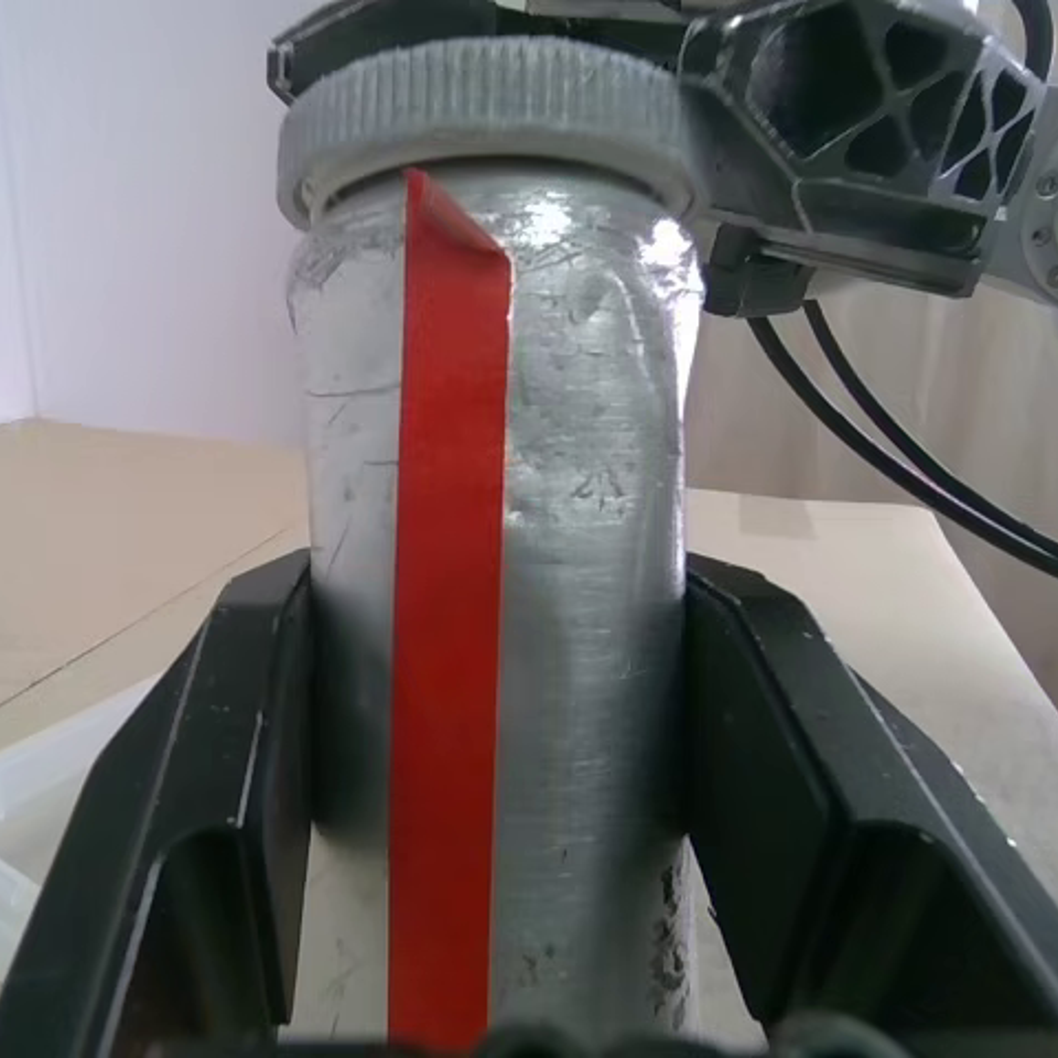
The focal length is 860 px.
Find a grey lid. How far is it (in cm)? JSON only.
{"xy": [483, 98], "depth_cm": 7.2}
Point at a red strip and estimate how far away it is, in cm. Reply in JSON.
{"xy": [455, 274], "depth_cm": 7.3}
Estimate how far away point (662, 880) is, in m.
0.08
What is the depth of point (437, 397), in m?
0.07
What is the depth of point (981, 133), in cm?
9.1
